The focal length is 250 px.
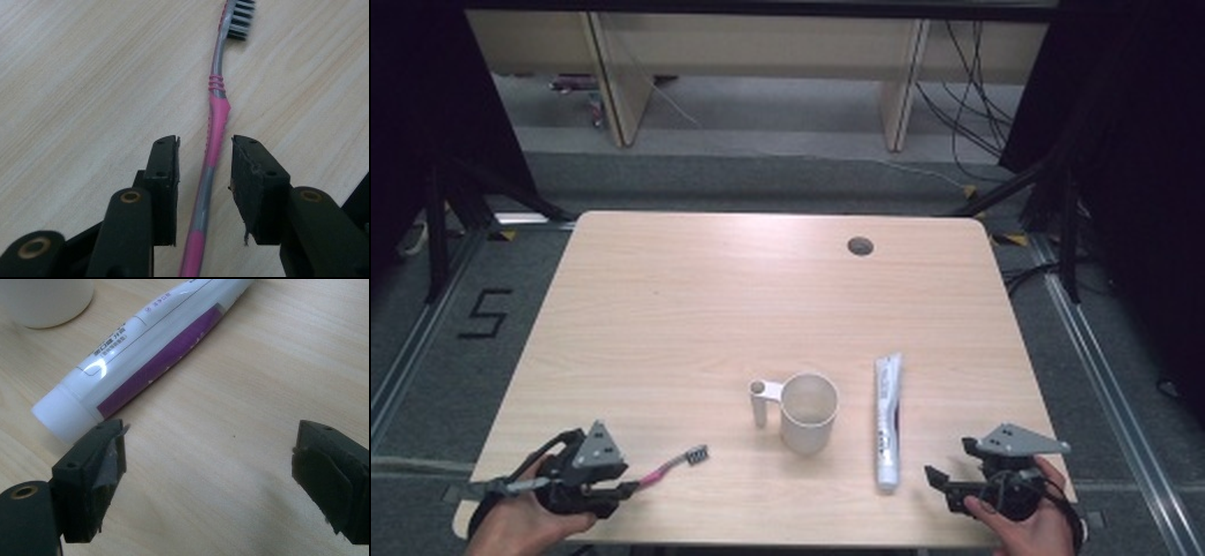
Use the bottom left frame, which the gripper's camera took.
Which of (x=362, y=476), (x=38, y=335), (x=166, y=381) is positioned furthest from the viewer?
(x=38, y=335)

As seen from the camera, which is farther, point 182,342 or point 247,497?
point 182,342

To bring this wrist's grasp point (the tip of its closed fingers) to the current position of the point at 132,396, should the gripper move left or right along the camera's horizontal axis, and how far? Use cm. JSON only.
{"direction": "left", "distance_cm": 4.0}

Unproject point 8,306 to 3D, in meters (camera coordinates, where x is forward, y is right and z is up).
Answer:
(0.177, -0.124, 0.079)

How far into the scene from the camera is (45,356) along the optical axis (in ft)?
0.590

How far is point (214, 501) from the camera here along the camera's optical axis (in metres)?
0.123

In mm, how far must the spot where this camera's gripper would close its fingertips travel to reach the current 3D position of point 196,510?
40

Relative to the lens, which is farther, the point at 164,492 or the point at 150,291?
the point at 150,291

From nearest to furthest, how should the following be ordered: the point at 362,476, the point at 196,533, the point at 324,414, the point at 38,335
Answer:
the point at 362,476
the point at 196,533
the point at 324,414
the point at 38,335

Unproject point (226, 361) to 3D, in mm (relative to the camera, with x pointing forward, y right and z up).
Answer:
(164, 28, 37)

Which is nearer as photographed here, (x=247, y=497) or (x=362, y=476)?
(x=362, y=476)

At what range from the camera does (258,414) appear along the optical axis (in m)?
0.143

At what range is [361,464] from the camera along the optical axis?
0.064 m

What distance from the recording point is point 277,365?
160 mm

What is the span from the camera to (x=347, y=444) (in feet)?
0.239

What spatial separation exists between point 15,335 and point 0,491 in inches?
4.89

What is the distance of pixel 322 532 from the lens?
112 millimetres

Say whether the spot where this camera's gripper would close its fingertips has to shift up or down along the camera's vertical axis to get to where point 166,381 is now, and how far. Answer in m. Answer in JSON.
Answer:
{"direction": "up", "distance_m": 0.030}

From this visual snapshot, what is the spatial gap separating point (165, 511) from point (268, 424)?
2.86 inches

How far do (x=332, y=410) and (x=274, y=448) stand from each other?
0.137 ft

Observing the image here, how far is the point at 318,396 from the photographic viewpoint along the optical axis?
5.76 inches

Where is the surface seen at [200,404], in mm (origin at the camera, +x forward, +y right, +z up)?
(150, 10, 8)

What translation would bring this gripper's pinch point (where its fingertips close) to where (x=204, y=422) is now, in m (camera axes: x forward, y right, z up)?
(0.031, 0.002, 0.003)

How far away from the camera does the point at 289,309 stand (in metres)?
0.184

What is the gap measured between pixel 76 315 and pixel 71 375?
0.304 ft

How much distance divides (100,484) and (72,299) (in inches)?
6.62

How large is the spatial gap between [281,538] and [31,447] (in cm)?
14.1
